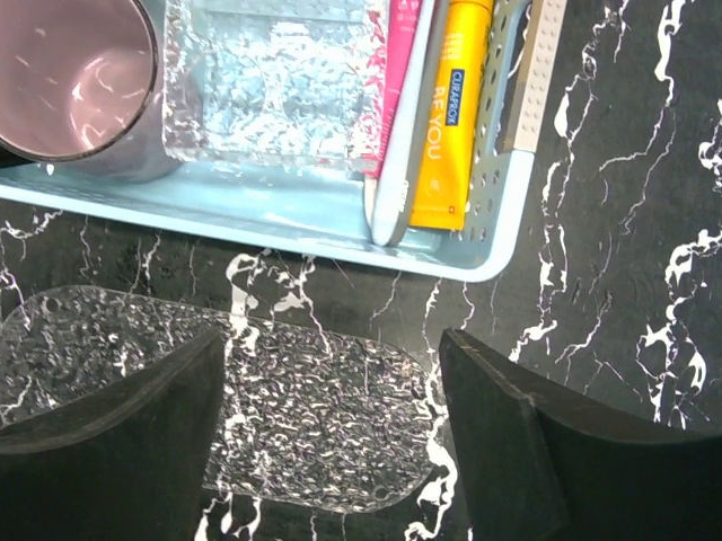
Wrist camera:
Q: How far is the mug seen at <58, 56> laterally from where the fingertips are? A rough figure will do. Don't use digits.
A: Fourteen centimetres left
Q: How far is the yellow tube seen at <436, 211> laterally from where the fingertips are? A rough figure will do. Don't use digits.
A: Seven centimetres right
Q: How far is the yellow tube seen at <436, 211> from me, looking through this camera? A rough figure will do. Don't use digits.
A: Twenty-nine centimetres
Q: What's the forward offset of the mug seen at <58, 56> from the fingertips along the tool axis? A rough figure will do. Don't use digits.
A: Eighteen centimetres
